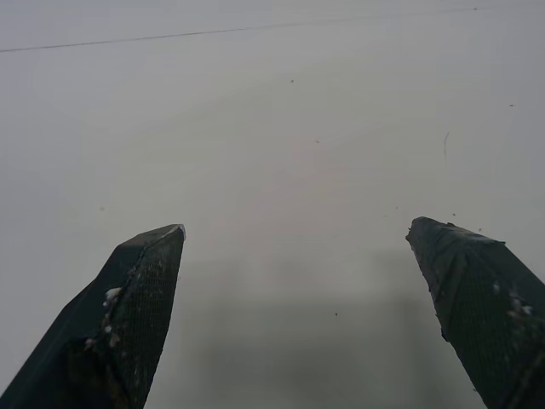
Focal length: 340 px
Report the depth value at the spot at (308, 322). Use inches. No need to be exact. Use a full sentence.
Measured from the camera, the spot at (308, 322) is 5 in away.

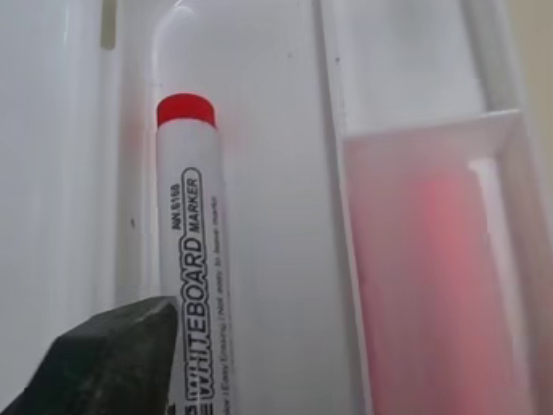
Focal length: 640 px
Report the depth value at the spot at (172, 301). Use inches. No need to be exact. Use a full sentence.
Measured from the camera, the spot at (172, 301) is 4 in away.

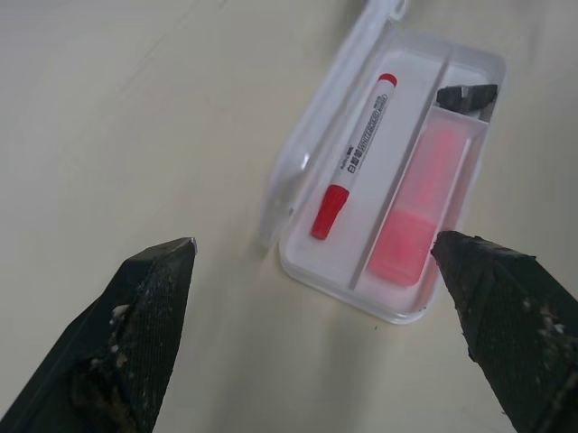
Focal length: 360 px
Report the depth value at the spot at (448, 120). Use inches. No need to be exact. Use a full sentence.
Measured from the camera, the spot at (448, 120) is 9 in away.

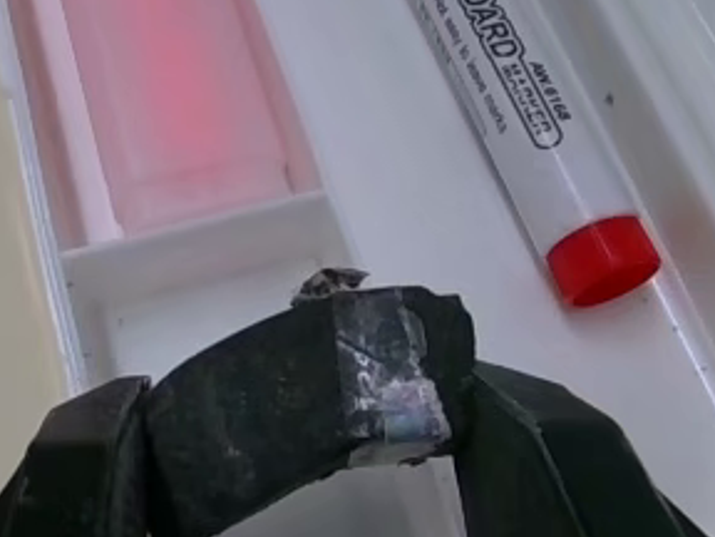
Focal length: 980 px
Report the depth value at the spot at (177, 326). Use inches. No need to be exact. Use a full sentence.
Measured from the camera, the spot at (177, 326) is 5 in away.

